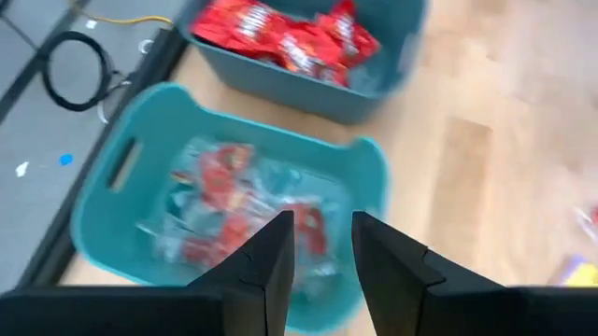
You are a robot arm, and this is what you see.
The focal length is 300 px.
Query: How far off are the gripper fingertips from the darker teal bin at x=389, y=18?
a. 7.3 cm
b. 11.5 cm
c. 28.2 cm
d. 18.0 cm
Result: c. 28.2 cm
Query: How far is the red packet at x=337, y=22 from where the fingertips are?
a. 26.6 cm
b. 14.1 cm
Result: a. 26.6 cm
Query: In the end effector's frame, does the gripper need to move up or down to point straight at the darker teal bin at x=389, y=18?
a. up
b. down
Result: a. up
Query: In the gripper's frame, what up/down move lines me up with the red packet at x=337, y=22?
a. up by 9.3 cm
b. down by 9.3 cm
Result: a. up by 9.3 cm
